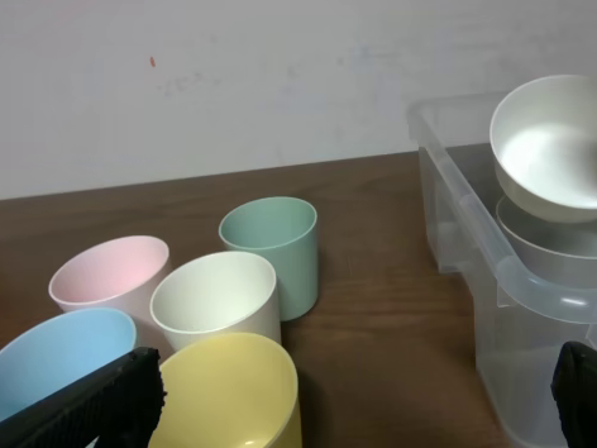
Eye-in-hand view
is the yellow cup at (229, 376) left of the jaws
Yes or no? Yes.
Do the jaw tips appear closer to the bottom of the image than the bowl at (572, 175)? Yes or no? Yes.
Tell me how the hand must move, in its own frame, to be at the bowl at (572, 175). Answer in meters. Right by 0.167m, down by 0.031m, forward by 0.219m.
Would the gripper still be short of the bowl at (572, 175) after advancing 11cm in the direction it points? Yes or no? Yes.
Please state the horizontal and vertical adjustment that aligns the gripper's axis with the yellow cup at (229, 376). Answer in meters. Left by 0.066m, down by 0.104m.
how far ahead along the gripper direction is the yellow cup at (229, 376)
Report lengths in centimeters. 9.5cm.
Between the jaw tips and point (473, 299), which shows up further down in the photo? The jaw tips.
